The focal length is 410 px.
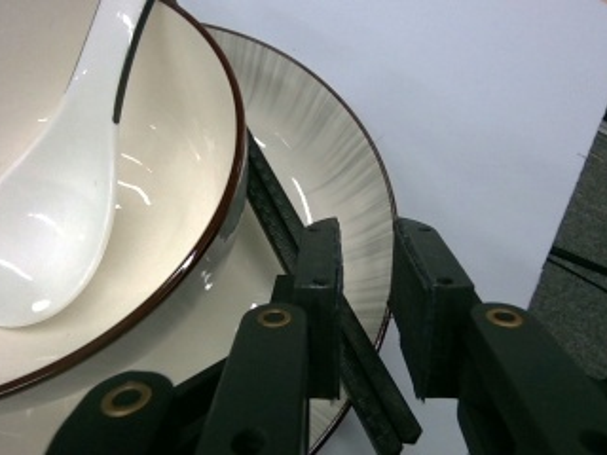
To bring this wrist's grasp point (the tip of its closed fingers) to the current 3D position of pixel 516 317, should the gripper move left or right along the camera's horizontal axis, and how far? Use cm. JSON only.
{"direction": "right", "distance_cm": 2.0}

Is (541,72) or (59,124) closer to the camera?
(59,124)

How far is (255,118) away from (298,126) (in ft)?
0.059

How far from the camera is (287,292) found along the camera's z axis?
8.4 centimetres

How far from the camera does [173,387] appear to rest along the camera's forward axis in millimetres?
62

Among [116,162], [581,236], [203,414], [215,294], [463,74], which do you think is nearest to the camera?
[203,414]

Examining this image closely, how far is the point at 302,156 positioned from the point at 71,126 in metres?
0.076

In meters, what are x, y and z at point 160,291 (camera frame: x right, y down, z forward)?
(-0.027, 0.012, 0.079)

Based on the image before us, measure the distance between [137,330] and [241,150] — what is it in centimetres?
4.3

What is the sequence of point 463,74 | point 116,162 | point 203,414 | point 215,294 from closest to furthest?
point 203,414 → point 116,162 → point 215,294 → point 463,74

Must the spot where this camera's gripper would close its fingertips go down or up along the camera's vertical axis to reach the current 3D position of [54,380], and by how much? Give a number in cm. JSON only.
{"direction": "down", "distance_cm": 1.8}

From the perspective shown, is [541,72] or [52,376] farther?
[541,72]

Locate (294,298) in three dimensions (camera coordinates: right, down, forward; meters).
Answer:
(-0.001, 0.013, 0.075)

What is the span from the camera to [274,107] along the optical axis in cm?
15.9

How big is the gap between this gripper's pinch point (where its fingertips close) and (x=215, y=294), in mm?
61

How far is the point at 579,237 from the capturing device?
2.673 ft

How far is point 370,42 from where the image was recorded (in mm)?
207

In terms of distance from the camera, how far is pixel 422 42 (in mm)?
209

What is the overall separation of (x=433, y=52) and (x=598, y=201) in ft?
2.848

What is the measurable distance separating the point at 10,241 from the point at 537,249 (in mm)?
184

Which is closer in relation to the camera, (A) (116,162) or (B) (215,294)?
(A) (116,162)

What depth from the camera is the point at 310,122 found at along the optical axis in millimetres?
155

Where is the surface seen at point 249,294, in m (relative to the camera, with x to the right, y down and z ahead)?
(-0.019, 0.024, 0.148)

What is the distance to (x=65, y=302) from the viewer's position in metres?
0.123

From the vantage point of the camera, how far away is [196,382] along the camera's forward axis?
67mm

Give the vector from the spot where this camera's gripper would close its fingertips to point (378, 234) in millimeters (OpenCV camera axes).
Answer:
(8, -6, 23)
